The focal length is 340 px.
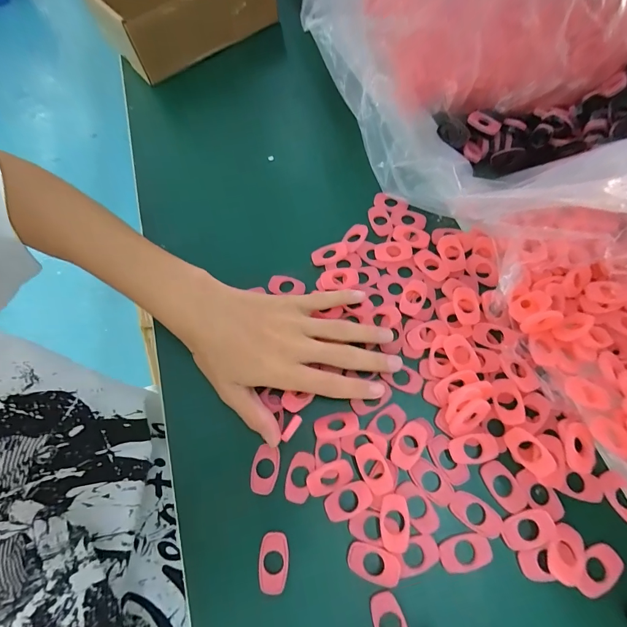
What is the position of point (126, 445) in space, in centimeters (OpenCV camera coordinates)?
(-18.2, 12.8, 33.3)

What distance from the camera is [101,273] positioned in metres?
0.256

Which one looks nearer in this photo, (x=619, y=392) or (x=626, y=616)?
(x=626, y=616)

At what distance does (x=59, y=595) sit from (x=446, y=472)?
11.34 inches

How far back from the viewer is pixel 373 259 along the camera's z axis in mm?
308

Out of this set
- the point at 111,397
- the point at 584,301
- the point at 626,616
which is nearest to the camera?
the point at 626,616

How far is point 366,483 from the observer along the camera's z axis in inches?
9.20

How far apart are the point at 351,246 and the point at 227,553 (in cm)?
27.7

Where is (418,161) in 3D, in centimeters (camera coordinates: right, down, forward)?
(9.5, -13.8, 31.2)

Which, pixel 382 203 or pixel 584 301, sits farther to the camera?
pixel 382 203

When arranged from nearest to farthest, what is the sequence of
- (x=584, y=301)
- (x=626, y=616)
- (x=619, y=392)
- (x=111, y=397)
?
(x=626, y=616) → (x=619, y=392) → (x=584, y=301) → (x=111, y=397)

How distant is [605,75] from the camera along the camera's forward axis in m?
0.338

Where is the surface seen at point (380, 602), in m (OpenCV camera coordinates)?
(0.041, 0.178, 0.211)

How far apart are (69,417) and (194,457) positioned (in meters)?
0.109

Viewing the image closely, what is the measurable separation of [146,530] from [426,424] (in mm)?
300

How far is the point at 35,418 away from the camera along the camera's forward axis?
266mm

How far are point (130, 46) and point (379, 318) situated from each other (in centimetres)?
43.6

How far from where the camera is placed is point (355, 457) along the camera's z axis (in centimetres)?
24.3

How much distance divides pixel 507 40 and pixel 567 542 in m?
0.428

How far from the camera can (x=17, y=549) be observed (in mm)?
252

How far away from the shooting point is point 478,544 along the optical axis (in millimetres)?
219

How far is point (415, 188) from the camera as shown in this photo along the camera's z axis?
31.9cm
